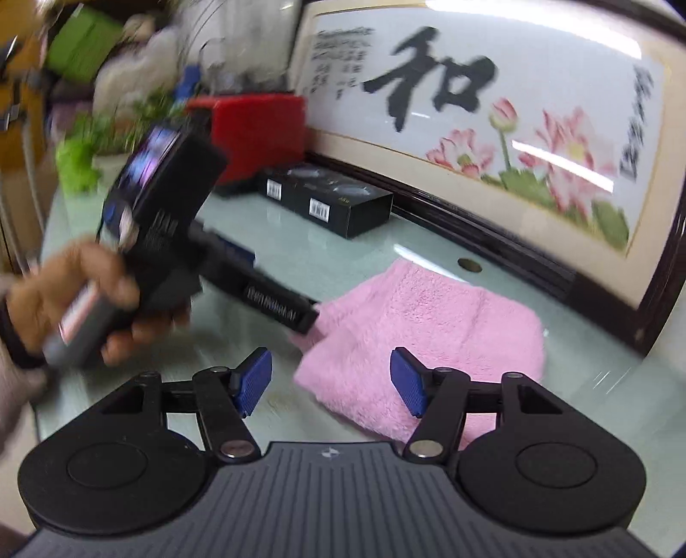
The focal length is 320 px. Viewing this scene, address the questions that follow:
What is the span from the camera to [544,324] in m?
0.304

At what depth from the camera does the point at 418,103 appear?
42.6 cm

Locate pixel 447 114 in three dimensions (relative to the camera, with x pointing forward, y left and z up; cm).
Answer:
(39.8, -16.5, 23.9)

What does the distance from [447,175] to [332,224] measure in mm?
181

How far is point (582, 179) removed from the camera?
286 mm

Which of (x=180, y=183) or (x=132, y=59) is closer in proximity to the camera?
(x=180, y=183)

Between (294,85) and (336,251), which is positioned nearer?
(336,251)

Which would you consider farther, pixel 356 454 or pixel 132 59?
pixel 132 59

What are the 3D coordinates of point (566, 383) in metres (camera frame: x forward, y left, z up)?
(0.235, -0.222, -0.098)

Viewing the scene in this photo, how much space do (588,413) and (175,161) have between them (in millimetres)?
375

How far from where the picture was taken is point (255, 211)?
19.03 inches

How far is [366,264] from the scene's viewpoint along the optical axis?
1.209ft

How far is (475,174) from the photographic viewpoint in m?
0.390

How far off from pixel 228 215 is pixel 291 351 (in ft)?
0.948

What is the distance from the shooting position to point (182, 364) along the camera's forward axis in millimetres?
236

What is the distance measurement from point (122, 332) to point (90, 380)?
0.062 m

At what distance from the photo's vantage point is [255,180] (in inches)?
19.68

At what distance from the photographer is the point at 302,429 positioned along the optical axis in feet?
0.660

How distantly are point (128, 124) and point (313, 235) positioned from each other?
50.7 cm

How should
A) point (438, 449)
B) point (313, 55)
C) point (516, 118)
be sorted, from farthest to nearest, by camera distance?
1. point (313, 55)
2. point (516, 118)
3. point (438, 449)

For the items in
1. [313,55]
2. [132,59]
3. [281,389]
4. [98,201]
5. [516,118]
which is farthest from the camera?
[132,59]

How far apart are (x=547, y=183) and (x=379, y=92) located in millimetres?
309

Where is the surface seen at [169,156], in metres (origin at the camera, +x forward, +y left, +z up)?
(0.154, 0.092, 0.070)
